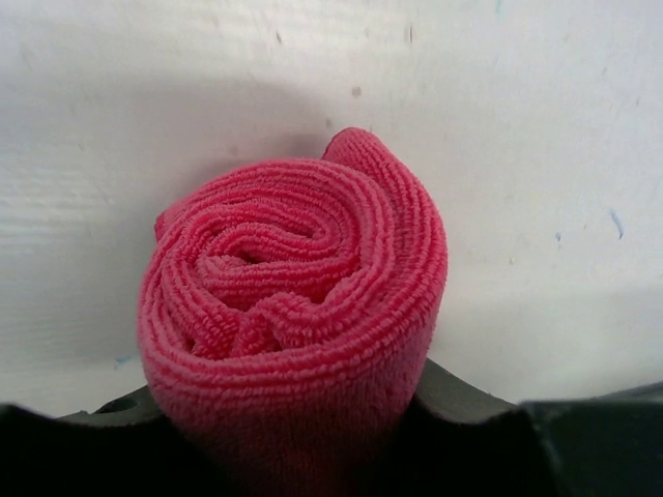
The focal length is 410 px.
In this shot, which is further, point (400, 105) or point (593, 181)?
point (593, 181)

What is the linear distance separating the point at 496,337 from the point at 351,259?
17.6cm

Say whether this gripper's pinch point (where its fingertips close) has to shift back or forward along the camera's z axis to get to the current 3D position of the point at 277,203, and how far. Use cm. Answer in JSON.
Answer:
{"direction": "back", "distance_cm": 6.1}

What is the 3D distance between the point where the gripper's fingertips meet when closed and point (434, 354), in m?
0.088

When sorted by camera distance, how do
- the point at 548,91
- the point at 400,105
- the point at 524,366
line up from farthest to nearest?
the point at 524,366
the point at 548,91
the point at 400,105

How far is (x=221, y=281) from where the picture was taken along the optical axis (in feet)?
0.252

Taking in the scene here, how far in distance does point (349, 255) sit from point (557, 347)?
22.6cm

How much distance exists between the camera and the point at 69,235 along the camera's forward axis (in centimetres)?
12.4

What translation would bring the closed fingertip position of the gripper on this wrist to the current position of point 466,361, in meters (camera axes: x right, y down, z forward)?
(0.079, 0.036, 0.072)

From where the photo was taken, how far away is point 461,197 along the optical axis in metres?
0.176

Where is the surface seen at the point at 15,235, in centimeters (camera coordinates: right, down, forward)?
(-9.6, -0.5, 11.9)

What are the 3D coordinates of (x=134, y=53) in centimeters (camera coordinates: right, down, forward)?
(-5.8, -5.6, 11.3)

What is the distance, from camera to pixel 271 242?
82mm

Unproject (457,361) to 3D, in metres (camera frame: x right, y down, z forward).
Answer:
(0.064, 0.059, 0.218)

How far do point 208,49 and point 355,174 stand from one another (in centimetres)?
7.0

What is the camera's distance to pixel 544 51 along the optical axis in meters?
0.163

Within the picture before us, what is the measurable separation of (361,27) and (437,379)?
0.113m

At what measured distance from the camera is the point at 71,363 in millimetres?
140

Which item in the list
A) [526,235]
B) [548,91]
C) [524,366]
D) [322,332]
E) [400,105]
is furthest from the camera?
[524,366]

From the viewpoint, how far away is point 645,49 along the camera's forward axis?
183 mm

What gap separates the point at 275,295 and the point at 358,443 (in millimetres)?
30

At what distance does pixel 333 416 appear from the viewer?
6.5cm

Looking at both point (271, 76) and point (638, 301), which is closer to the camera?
point (271, 76)

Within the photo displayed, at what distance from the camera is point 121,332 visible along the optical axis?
0.467ft

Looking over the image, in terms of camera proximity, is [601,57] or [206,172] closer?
[206,172]

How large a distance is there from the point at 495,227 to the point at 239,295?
0.149 meters

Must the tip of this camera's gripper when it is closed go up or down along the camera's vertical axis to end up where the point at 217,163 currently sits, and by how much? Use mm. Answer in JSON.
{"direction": "up", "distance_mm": 54}
